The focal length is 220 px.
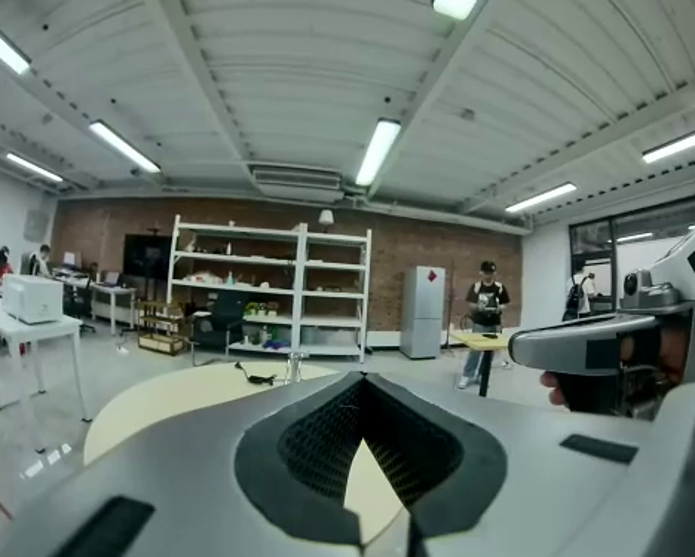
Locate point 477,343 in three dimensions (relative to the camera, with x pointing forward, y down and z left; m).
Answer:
(1.720, 0.583, -1.112)

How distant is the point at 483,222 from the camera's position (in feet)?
12.779

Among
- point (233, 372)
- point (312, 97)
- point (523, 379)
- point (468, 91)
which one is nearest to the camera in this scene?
point (233, 372)

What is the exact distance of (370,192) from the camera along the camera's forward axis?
11.425 feet

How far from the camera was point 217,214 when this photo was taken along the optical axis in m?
3.564

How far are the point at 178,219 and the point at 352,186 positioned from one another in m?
2.781

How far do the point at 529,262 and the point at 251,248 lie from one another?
5.906m

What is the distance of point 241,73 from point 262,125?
2.509 ft

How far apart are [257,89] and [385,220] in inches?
115.78

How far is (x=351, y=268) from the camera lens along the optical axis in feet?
10.730

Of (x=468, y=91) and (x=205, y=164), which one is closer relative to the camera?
(x=468, y=91)

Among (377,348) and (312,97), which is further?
(377,348)

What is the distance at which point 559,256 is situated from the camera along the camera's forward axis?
11.616 ft

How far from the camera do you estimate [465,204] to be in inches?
150.43

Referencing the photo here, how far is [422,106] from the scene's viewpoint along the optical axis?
1460 millimetres

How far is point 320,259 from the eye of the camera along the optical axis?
12.548ft

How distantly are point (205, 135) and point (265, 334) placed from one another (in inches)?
112.20

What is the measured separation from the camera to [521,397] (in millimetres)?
1953

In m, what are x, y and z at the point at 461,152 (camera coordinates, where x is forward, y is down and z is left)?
(2.342, -1.586, -1.418)

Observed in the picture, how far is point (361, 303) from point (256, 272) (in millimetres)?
1853

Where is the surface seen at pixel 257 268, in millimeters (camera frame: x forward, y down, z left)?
(3610, -163, 1501)

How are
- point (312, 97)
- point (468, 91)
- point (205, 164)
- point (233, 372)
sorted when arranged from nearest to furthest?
point (233, 372) → point (468, 91) → point (312, 97) → point (205, 164)

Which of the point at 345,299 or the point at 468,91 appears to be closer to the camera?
the point at 468,91
